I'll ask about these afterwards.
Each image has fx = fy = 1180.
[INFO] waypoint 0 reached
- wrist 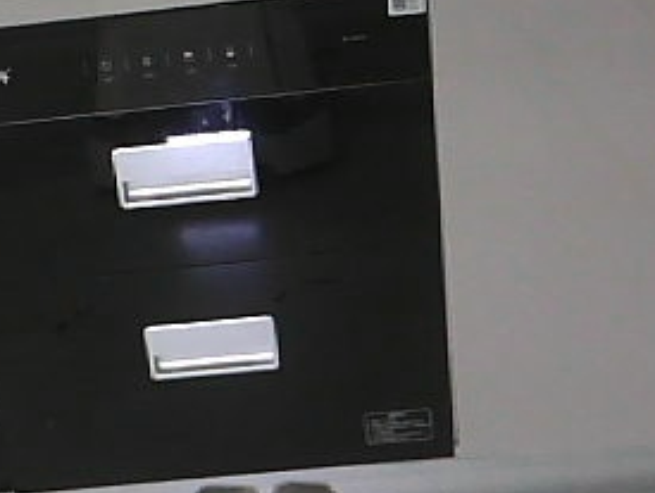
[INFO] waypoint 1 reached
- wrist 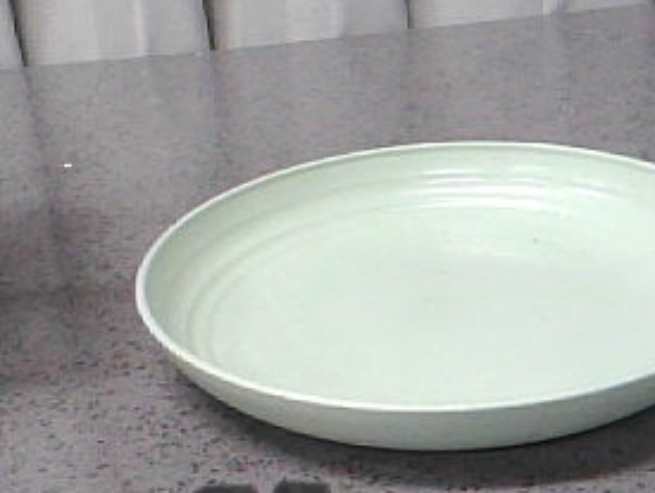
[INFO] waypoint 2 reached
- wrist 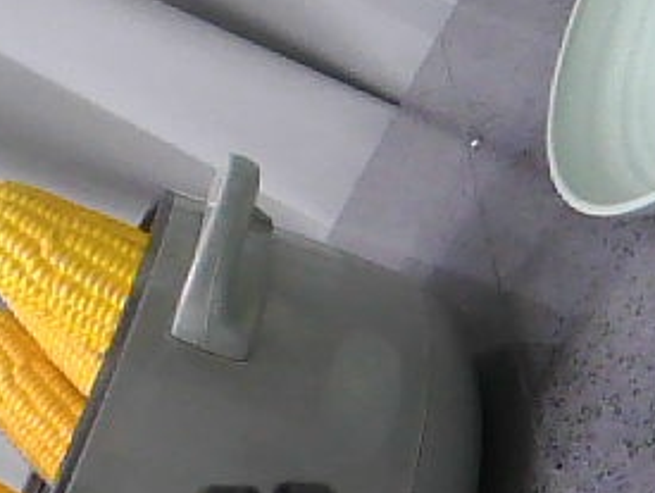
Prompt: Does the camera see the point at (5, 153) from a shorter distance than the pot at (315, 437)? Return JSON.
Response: {"estimate": false}

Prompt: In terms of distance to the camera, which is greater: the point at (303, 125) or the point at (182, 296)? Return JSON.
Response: {"estimate": "point at (303, 125)"}

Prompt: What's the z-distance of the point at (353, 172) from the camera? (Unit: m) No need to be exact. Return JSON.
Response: {"estimate_m": 0.8}

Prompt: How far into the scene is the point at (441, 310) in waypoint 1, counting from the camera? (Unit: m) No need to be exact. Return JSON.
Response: {"estimate_m": 0.4}

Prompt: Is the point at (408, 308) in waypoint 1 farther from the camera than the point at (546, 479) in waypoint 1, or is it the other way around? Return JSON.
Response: {"estimate": "point at (408, 308) in waypoint 1"}

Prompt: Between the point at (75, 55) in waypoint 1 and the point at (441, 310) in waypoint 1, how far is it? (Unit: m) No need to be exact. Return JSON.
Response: {"estimate_m": 0.5}

